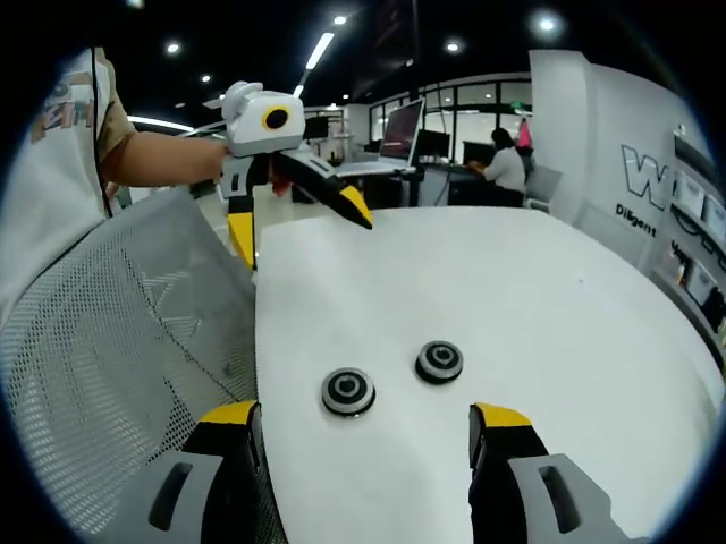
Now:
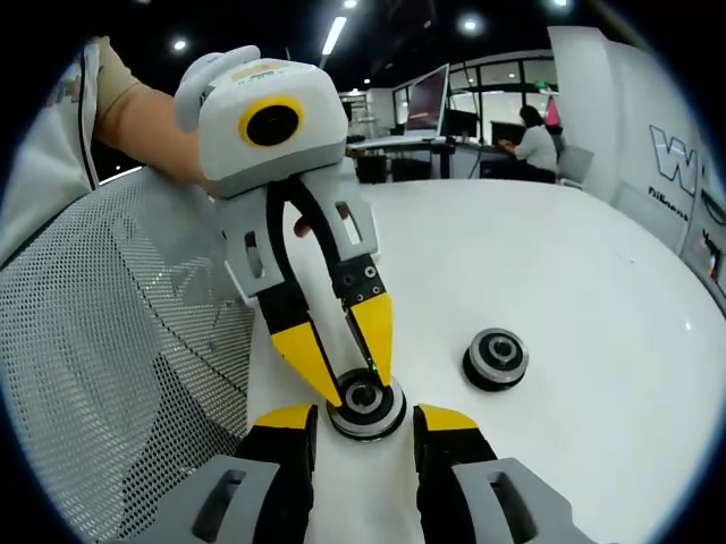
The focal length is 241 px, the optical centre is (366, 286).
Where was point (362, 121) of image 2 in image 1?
[337, 138]
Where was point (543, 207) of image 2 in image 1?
[501, 234]
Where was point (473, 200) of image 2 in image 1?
[436, 228]
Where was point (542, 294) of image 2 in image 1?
[485, 313]
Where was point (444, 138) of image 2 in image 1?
[414, 169]
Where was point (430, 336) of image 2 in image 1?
[391, 345]
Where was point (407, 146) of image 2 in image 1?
[379, 175]
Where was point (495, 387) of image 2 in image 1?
[438, 381]
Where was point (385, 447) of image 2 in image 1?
[363, 422]
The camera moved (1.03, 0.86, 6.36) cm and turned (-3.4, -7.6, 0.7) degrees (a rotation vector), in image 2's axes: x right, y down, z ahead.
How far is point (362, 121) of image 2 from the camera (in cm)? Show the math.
Same point in image 1: (337, 138)
Lens distortion: too large to triangulate
Depth ≈ 335.4 cm
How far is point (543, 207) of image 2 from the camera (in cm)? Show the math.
Same point in image 1: (501, 234)
Lens distortion: too large to triangulate
Depth ≈ 41.9 cm
